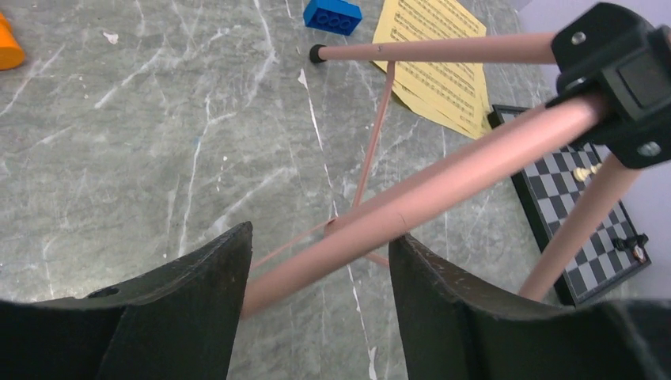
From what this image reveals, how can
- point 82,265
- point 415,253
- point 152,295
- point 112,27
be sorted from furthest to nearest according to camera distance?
point 112,27, point 82,265, point 415,253, point 152,295

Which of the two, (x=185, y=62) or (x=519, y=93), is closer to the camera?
(x=185, y=62)

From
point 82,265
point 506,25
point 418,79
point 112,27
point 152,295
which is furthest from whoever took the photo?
point 506,25

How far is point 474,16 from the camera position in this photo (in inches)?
25.57

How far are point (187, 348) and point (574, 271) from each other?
0.553 meters

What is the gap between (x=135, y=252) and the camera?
241 mm

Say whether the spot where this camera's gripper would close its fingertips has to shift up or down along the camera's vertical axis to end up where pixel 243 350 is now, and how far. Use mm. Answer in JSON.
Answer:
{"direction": "down", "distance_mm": 101}

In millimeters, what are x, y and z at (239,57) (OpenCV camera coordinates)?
(-96, -136, 343)

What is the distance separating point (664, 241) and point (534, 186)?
1.088 ft

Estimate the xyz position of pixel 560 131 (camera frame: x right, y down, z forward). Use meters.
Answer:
(0.087, -0.024, 0.130)

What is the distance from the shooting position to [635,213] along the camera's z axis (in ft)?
2.106

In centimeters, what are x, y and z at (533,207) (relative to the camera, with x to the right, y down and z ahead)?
(28.9, 2.2, 49.2)

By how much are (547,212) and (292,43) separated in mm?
427

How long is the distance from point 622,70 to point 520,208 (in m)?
0.422

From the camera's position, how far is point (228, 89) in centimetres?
32.4

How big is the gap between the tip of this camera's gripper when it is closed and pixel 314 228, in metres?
0.172

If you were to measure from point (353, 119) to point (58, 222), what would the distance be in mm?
285

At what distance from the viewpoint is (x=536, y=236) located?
1.627 ft

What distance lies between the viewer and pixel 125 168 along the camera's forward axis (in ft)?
0.839

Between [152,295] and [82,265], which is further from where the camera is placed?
[82,265]

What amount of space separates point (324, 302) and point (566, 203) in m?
0.453

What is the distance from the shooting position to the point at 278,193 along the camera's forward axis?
314 millimetres

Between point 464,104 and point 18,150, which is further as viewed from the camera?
point 464,104

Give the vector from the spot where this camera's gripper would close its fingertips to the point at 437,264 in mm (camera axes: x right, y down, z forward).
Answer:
(36, 3, -50)

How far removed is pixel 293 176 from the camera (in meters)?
0.328

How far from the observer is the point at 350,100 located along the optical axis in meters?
0.402

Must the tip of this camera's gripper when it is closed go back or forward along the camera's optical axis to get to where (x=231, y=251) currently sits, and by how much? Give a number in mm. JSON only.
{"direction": "back", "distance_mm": 31}
